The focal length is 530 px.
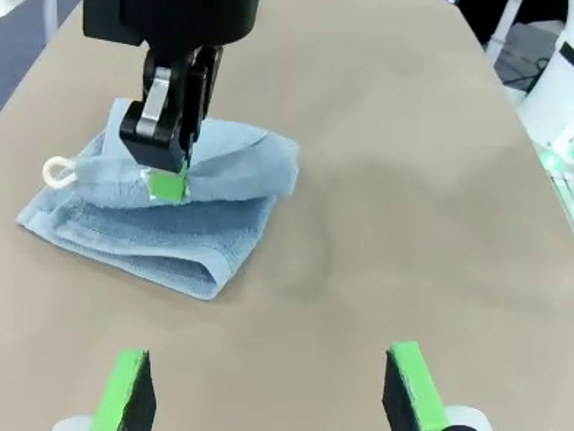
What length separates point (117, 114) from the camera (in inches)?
19.08

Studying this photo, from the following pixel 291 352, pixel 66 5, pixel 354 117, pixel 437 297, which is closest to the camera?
pixel 291 352

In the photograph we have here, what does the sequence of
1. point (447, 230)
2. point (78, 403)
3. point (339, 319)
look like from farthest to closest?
point (447, 230), point (339, 319), point (78, 403)

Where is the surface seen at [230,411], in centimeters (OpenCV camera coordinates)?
(-3.6, 12.4, 31.9)

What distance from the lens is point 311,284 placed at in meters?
0.402

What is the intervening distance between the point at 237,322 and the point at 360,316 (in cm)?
9.2

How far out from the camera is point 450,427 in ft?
0.327

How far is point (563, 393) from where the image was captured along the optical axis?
1.211ft

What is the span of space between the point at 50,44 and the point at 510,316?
22.79 inches

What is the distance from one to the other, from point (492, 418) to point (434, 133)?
1.088 feet

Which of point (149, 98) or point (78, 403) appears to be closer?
point (149, 98)

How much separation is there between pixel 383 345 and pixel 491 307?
11.1 centimetres

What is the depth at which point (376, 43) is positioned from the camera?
0.702m

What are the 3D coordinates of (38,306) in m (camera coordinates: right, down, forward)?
(-0.174, 0.064, 0.341)

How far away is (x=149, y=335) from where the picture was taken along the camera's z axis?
0.346m

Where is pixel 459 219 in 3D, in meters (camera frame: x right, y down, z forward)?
(0.163, 0.004, 0.483)

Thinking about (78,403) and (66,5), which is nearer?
(78,403)

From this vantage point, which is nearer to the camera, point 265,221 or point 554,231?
point 265,221

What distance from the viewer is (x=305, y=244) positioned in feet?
1.401

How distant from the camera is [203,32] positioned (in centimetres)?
24.9

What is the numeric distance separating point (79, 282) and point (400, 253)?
259mm

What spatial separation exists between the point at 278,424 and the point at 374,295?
0.436 feet

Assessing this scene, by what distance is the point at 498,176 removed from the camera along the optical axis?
0.545m
